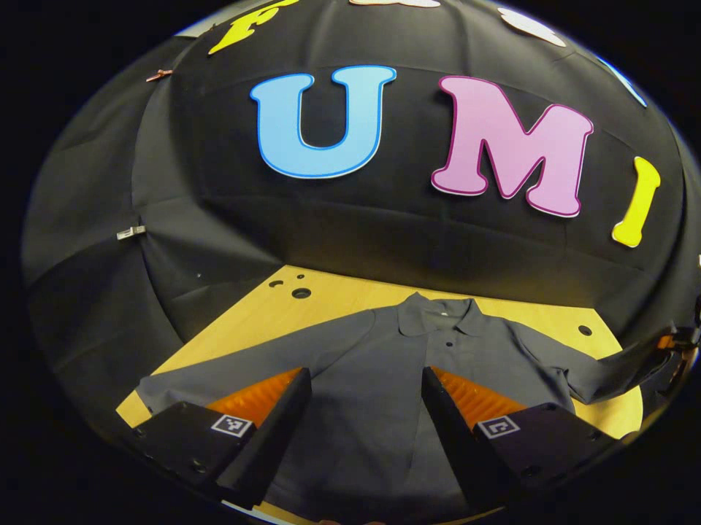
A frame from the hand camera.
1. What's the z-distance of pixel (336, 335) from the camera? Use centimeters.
47.4 cm
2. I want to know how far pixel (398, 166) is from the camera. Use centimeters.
43.0 cm
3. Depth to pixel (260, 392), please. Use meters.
0.117 m
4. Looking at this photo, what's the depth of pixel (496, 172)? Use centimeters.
36.0 cm
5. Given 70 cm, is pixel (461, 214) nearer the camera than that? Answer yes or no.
yes
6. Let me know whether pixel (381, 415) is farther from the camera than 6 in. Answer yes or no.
yes
